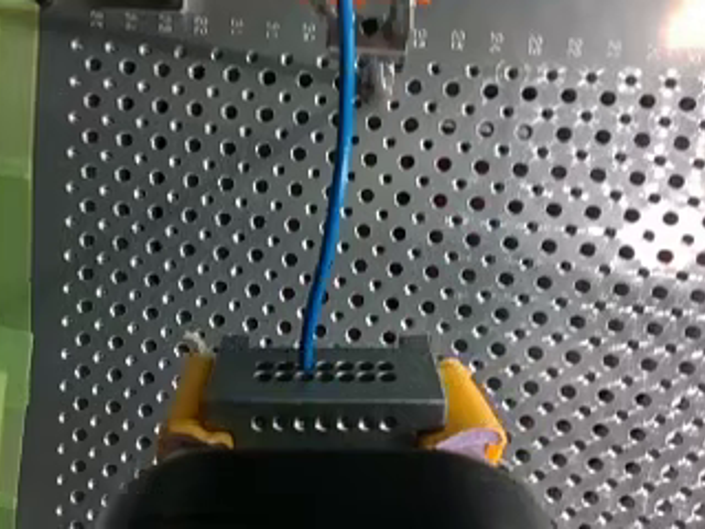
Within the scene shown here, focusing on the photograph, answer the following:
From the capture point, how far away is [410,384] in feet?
0.367

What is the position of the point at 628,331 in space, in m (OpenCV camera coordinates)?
(0.150, 0.037, 0.370)

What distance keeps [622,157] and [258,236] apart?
200mm

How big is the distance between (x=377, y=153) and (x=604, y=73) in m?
0.123

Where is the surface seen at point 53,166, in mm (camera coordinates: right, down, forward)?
(-173, -57, 379)

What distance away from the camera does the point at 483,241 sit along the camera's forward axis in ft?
1.211

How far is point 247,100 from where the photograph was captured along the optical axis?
37.0 cm

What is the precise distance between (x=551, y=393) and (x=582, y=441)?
0.108 ft

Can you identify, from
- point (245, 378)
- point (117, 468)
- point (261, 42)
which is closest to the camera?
point (245, 378)

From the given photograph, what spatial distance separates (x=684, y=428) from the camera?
37.3 centimetres

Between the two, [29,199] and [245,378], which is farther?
[29,199]

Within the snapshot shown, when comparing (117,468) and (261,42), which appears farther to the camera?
(117,468)

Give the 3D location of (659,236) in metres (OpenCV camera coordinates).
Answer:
(0.163, -0.014, 0.364)

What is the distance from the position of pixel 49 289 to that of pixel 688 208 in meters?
0.360

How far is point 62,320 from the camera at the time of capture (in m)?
0.388

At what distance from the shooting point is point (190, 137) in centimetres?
37.3

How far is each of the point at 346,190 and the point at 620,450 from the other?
0.210 meters

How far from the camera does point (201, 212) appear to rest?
1.234 feet

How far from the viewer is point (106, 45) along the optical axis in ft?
1.216

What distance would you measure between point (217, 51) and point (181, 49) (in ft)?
0.066

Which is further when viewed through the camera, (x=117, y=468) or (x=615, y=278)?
(x=117, y=468)

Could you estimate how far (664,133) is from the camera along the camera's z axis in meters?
0.359

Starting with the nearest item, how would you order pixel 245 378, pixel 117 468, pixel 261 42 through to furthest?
1. pixel 245 378
2. pixel 261 42
3. pixel 117 468
